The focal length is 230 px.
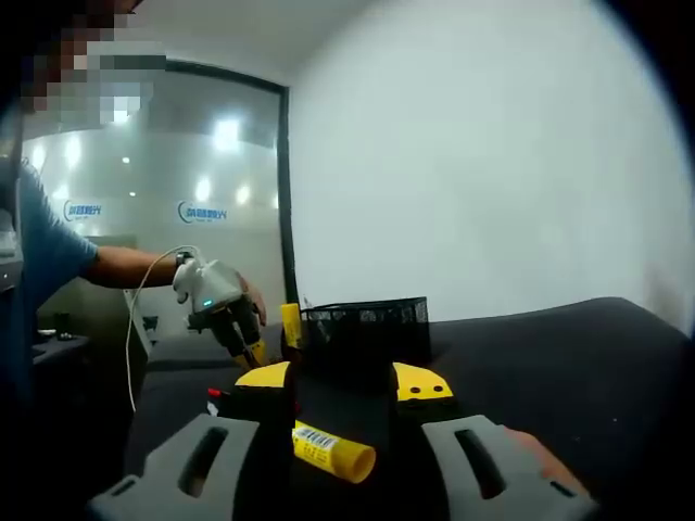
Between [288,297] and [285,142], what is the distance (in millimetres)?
905

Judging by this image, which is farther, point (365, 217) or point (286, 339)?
point (365, 217)

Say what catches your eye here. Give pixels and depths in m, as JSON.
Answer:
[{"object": "yellow glue stick", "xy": [331, 449], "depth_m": 0.106}, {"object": "holder", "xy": [364, 327], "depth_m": 0.324}]

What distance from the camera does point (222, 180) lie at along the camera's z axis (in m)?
0.97

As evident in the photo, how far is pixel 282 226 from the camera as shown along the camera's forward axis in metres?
1.16

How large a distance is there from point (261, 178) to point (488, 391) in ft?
4.12

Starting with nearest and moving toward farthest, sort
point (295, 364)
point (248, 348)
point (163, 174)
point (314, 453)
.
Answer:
point (314, 453) → point (248, 348) → point (295, 364) → point (163, 174)

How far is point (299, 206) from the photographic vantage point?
3.661 feet

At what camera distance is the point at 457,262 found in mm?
565

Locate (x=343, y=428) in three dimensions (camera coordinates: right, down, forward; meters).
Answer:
(-0.001, 0.151, 0.165)

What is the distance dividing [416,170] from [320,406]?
2.164 ft

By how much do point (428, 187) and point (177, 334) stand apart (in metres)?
1.10

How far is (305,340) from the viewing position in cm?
38.9

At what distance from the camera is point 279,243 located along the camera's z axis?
3.758ft

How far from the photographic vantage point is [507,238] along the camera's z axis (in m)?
0.46

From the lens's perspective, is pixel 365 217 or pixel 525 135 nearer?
pixel 525 135

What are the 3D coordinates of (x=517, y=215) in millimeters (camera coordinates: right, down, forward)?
(419, -106, 437)

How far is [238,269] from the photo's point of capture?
0.98m
